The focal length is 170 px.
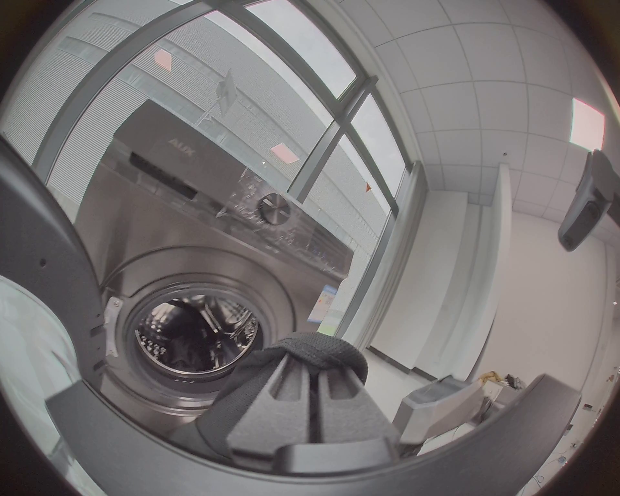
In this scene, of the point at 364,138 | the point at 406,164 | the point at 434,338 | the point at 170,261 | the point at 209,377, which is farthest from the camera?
the point at 406,164

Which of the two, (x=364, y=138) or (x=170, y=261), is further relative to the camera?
(x=364, y=138)

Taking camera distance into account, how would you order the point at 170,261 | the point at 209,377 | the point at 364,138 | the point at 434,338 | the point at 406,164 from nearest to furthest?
1. the point at 170,261
2. the point at 209,377
3. the point at 364,138
4. the point at 434,338
5. the point at 406,164

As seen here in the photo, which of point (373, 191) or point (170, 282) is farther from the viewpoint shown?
point (373, 191)

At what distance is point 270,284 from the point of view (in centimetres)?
34.0

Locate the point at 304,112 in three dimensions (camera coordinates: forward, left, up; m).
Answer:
(1.121, 0.044, 1.088)

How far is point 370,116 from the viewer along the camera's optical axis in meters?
1.50

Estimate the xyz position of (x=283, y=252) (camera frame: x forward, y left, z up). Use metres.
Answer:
(0.332, 0.053, -0.010)

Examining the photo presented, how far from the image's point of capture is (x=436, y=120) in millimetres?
1379

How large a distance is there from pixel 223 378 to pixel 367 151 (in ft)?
6.42

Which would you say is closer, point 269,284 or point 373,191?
point 269,284

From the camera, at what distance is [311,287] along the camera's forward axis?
405 millimetres

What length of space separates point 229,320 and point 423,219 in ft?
9.59

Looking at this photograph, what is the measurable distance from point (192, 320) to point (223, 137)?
1002 mm

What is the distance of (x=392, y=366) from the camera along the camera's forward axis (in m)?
1.81

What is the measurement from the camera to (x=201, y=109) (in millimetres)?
700

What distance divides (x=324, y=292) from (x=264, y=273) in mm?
183

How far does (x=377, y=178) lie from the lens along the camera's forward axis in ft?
5.77

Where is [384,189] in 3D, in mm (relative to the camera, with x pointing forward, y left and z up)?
(1897, -914, 711)

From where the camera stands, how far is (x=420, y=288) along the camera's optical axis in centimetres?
209.2

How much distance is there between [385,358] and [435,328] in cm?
81.2

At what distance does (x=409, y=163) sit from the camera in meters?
2.25

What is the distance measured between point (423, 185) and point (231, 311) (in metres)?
3.06
